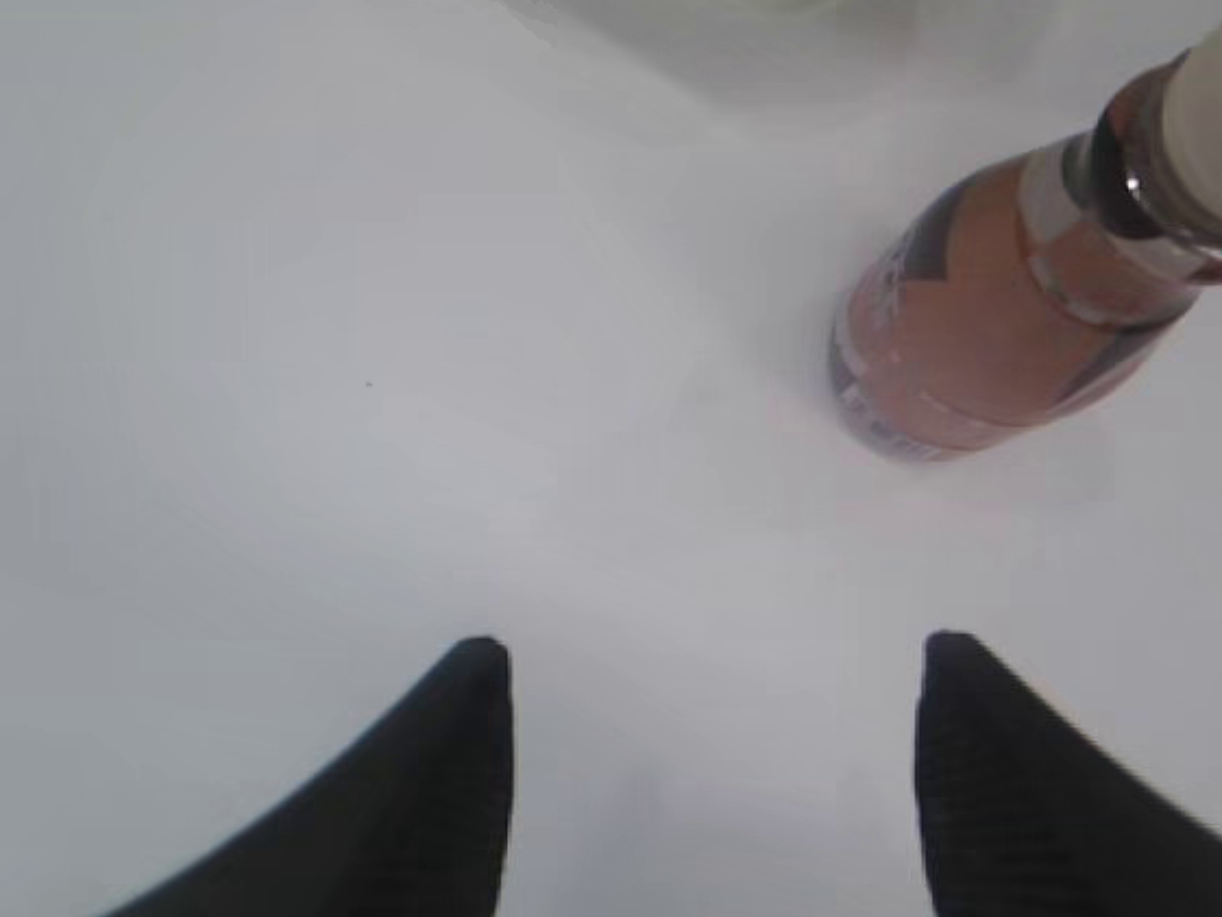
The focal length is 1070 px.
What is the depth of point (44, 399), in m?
0.26
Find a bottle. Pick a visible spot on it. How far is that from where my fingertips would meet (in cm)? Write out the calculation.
Where the fingertips would meet: at (717, 713), depth ≈ 12.0 cm
Bottle: at (1029, 292), depth ≈ 19.7 cm
Ahead = object depth - fingertip depth = 19.7 - 12.0 = 7.7 cm
Right of the fingertips ≈ 5.8 cm
Down from the fingertips ≈ -5.7 cm
Distance = sqrt(ahead^2 + right^2 + down^2) = sqrt(7.7^2 + 5.8^2 + (-5.7)^2) = 11.2 cm
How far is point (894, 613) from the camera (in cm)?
28.7
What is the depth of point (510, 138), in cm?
29.3
